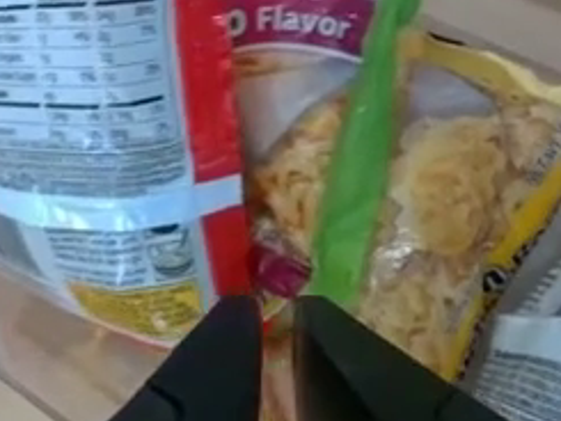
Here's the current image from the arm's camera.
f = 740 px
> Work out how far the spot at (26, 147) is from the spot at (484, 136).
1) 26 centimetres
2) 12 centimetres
2) 12 centimetres
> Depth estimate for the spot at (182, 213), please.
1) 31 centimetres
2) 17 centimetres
2) 17 centimetres
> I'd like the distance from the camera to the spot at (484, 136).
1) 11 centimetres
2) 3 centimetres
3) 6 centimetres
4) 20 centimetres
4) 20 centimetres
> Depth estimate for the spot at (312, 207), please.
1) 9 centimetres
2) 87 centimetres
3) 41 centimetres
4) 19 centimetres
4) 19 centimetres
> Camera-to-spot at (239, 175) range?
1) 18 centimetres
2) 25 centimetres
1) 18 centimetres
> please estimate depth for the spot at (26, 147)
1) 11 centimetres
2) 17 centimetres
2) 17 centimetres
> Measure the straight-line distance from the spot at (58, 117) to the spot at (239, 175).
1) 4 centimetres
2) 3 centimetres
1) 4 centimetres
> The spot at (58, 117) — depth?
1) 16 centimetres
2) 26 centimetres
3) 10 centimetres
1) 16 centimetres
